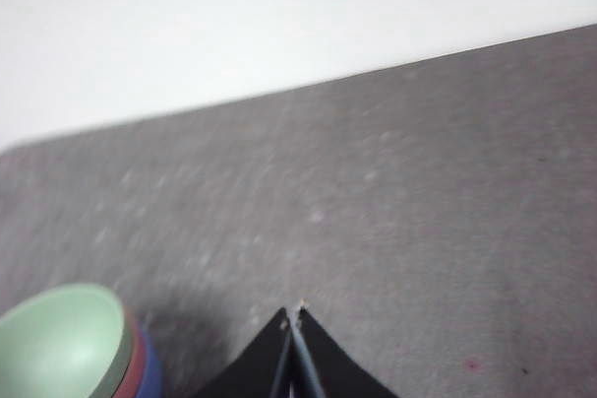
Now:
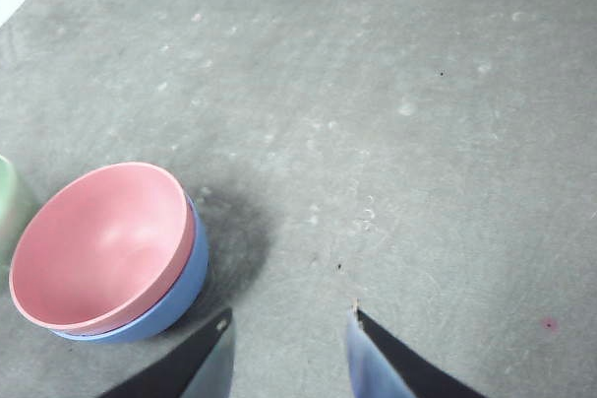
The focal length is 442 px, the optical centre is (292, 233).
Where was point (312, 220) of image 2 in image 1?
[254, 320]
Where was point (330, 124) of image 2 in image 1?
[256, 239]
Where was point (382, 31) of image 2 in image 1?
[286, 162]
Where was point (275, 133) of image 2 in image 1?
[209, 255]
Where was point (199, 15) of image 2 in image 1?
[128, 175]
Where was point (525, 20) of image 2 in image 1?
[393, 137]
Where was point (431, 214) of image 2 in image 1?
[354, 294]
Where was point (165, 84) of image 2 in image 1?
[103, 234]
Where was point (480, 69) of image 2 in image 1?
[367, 177]
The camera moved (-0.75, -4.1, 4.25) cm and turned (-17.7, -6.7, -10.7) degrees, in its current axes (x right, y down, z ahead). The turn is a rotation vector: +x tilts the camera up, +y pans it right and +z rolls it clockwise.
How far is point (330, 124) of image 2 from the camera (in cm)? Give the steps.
Match in image 1: (256, 239)
Lens distortion: small
Without the rotation = (256, 239) rotated by (17.7, 6.7, 10.7) degrees = (320, 97)
Parallax in y = 97 - 124 = -27 px
Pixels from centre = 97 - 233 = -136 px
Depth = (focal length * move down - pixels from centre * move ahead) / parallax = (442 * (-4.1) - (-136) * 4.25) / (-27) = (-1812.2 - (-578)) / (-27) = -1234.2 / (-27) = 45.7 cm
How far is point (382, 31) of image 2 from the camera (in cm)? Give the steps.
Match in image 1: (286, 162)
Lens distortion: small
Without the rotation = (286, 162) rotated by (17.7, 6.7, 10.7) degrees = (369, 14)
Parallax in y = 14 - 31 = -17 px
Pixels from centre = 14 - 233 = -219 px
Depth = (focal length * move down - pixels from centre * move ahead) / parallax = (442 * (-4.1) - (-219) * 4.25) / (-17) = (-1812.2 - (-930.75)) / (-17) = -881.45 / (-17) = 51.9 cm
